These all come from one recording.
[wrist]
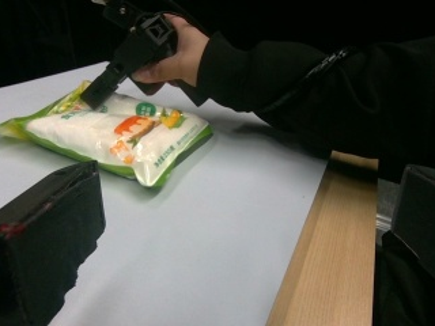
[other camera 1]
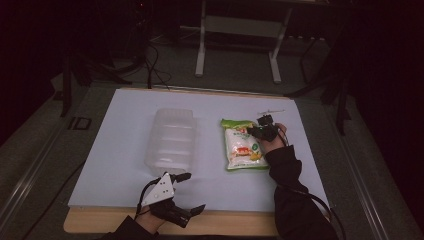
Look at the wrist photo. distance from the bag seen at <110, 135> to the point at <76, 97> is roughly 0.12 m
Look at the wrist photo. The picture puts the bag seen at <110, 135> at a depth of 0.30 m.
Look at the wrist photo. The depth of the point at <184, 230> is 0.24 m.
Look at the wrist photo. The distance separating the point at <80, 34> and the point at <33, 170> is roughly 1.30 m.
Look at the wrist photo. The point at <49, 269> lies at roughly 0.06 m from the camera.
